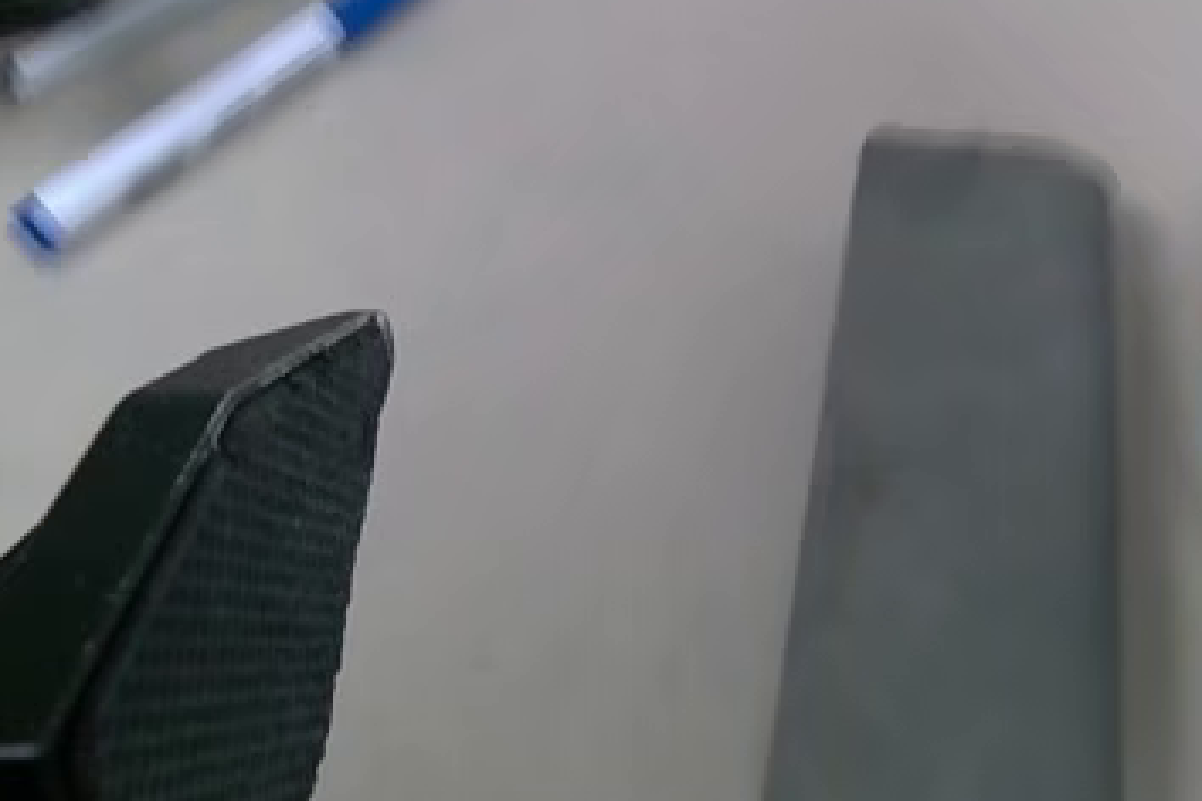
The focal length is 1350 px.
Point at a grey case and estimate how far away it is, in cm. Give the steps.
Location: (938, 785)
Edge pixels: (810, 506), (1113, 549)
Apparent size = sqrt((1113 - 810)**2 + (549 - 506)**2) = 306 px
Real size ~ 5.5 cm
Depth = focal length * real size / apparent size = 1350 * 5.5 / 306 = 24.3 cm
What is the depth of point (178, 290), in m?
0.324
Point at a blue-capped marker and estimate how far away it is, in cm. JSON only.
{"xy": [171, 134], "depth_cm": 34.7}
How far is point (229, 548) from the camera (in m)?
0.072
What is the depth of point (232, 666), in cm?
7.2
